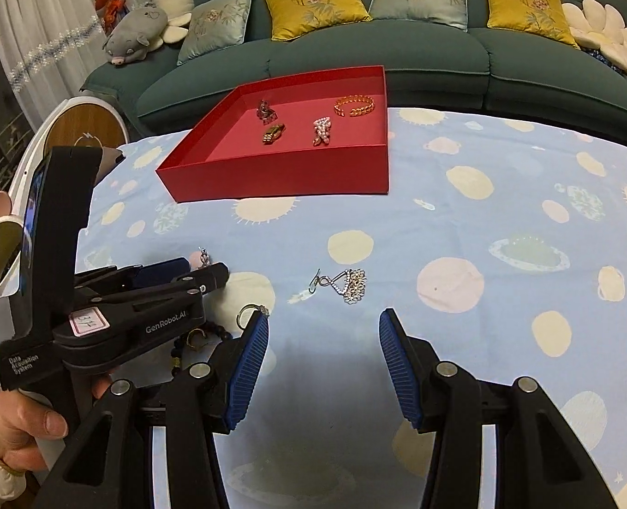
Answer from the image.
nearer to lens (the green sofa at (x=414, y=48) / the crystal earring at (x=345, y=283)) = the crystal earring
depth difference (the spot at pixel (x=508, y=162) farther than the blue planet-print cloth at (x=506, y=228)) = 42 mm
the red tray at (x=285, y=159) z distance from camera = 226 mm
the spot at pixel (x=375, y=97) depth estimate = 361 mm
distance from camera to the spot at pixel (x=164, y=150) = 413 mm
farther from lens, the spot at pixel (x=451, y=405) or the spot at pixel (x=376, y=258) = the spot at pixel (x=376, y=258)
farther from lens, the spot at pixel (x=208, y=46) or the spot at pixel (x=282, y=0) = the spot at pixel (x=208, y=46)
